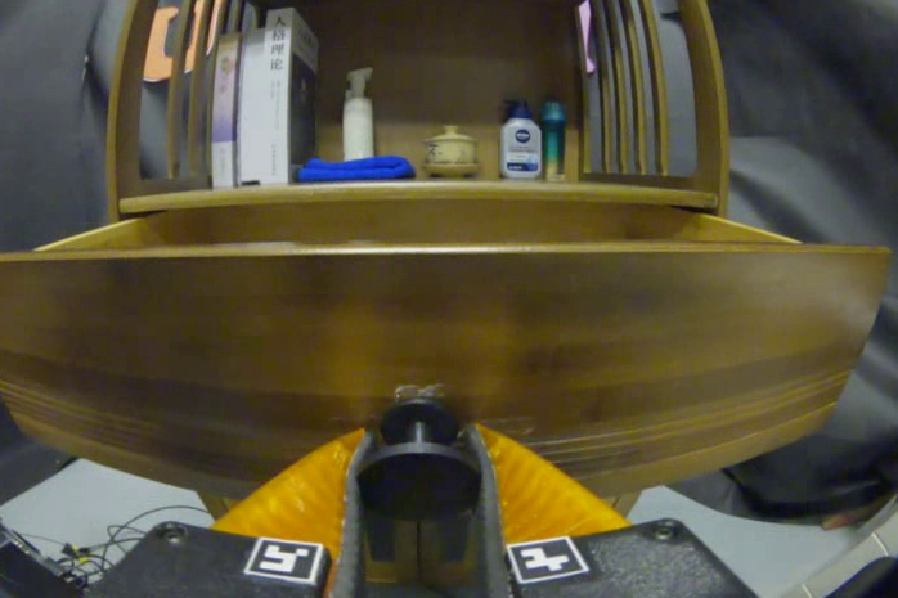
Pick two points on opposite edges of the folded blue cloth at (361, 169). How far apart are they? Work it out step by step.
Real span ≈ 14.5 cm
Opposite edges: (297, 172), (413, 167)
Apparent span = √((413 - 297)² + (172 - 167)²) = 116 px
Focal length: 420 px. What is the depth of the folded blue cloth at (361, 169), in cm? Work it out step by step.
Distance from the camera = focal length · real span / apparent span = 420 · 14.5 / 116 = 52.5 cm
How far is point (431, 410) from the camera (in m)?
0.122
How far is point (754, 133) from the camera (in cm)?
68.9
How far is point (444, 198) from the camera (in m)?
0.297
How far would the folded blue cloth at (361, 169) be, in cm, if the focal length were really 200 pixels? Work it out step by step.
Distance from the camera = focal length · real span / apparent span = 200 · 14.5 / 116 = 25.0 cm
